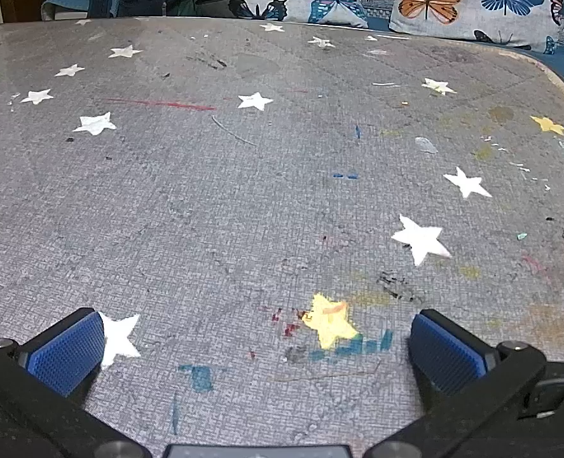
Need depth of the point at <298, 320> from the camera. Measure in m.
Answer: roughly 0.160 metres
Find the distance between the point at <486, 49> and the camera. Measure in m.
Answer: roughly 0.388 metres
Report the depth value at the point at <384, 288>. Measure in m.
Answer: roughly 0.173 metres
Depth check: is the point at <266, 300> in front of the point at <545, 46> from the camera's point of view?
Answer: yes
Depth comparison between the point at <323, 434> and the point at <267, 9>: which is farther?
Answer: the point at <267, 9>
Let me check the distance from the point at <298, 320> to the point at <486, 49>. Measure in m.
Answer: roughly 0.353 metres
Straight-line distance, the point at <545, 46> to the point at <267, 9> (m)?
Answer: roughly 0.942 metres
